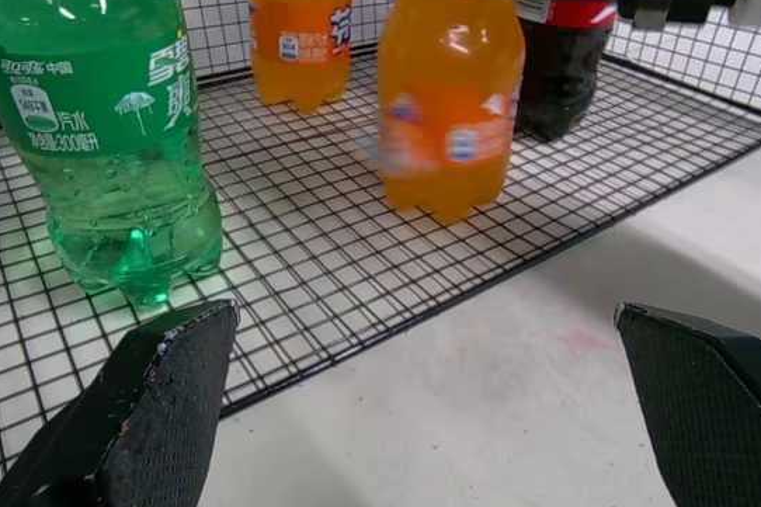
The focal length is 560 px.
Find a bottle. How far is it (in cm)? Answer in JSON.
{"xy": [70, 18], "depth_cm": 15.6}
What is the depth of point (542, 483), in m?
0.166
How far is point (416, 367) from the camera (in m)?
0.198
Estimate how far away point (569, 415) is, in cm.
18.5
